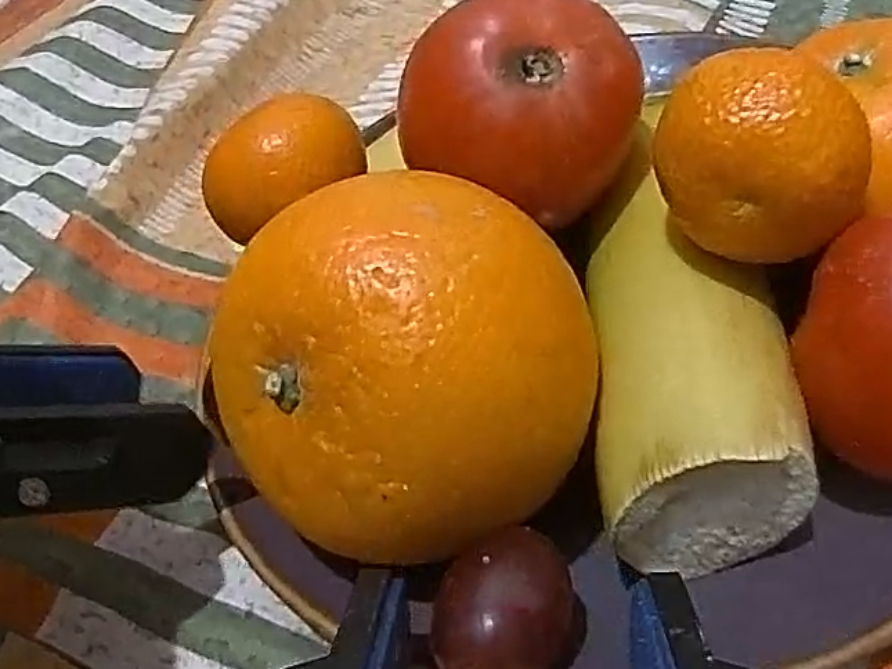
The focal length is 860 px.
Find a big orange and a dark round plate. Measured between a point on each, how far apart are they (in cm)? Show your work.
Big orange: at (401, 347), depth: about 11.8 cm
Dark round plate: at (878, 566), depth: about 12.6 cm
Offset in the image plane: about 8.1 cm
Depth offset = 12.6 - 11.8 = 0.8 cm
Total distance = sqrt(offset in the image plane^2 + depth offset^2) = sqrt(8.1^2 + 0.8^2) = 8.1 cm
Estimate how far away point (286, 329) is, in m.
0.124
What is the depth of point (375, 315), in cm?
11.9
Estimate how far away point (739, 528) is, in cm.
13.4
